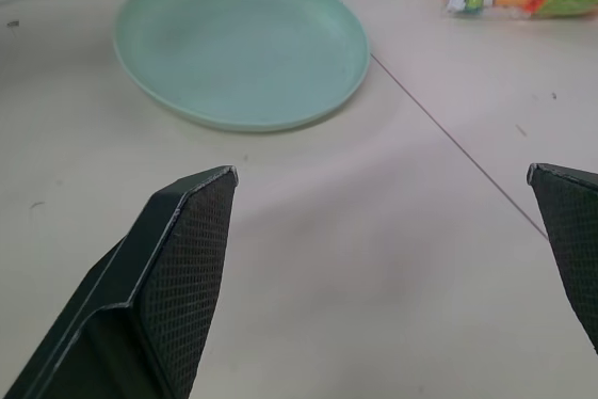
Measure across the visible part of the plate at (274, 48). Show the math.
True size ≈ 20.2 cm
Endpoints: (115, 48), (368, 48)
Size in pixels = 368 - 115 = 253 px
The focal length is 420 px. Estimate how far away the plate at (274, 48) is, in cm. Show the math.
Distance = focal length · true size / size in pixels = 420 · 20.2 / 253 = 33.5 cm
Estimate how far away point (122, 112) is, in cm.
28.0
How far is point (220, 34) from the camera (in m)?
0.35
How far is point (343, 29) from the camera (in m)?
0.39
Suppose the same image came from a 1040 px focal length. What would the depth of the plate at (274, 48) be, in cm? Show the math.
Distance = focal length · true size / size in pixels = 1040 · 20.2 / 253 = 83.0 cm
